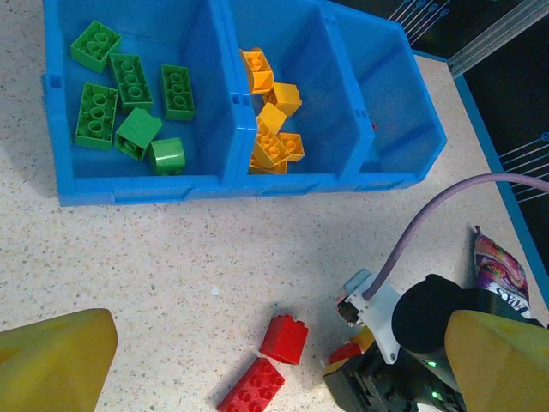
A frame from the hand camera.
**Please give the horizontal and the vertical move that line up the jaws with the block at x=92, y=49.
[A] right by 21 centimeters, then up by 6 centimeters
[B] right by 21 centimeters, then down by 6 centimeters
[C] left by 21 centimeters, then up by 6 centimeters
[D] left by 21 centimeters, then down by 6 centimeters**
C

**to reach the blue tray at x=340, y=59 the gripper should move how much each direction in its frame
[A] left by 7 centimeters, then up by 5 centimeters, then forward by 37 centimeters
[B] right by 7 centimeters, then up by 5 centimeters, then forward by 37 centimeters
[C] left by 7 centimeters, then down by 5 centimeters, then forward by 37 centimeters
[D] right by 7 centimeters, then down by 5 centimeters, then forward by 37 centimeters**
B

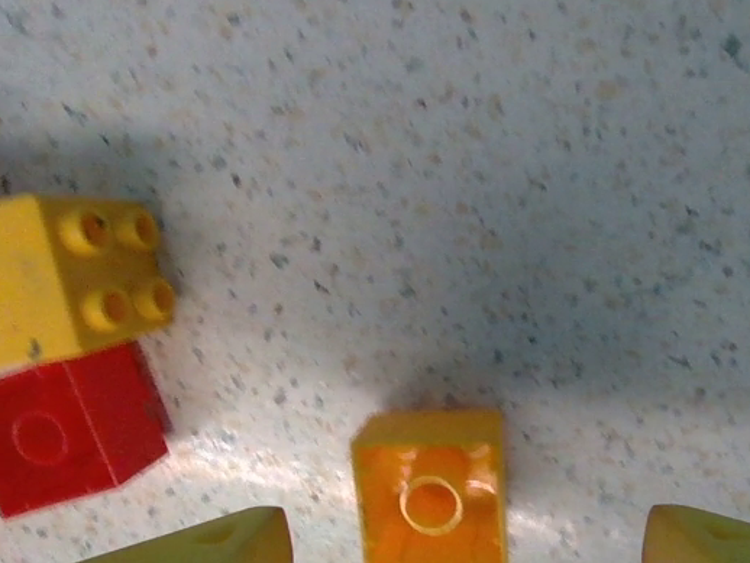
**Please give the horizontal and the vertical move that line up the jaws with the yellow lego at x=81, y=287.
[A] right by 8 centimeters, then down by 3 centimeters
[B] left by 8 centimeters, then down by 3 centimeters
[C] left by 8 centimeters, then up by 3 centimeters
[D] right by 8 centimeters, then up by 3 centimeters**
C

